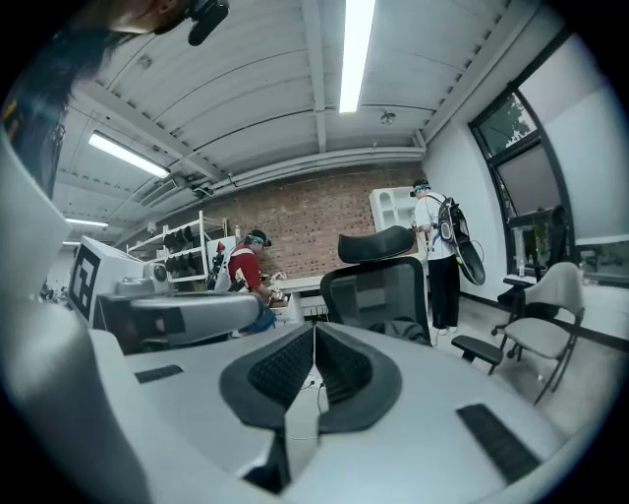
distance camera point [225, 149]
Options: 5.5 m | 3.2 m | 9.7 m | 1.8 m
1.8 m
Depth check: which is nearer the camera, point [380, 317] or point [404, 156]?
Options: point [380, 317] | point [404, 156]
point [380, 317]
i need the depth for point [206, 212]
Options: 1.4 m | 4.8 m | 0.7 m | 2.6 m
2.6 m
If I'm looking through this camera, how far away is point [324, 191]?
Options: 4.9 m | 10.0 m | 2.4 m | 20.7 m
2.4 m
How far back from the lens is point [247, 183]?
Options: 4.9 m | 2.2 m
2.2 m
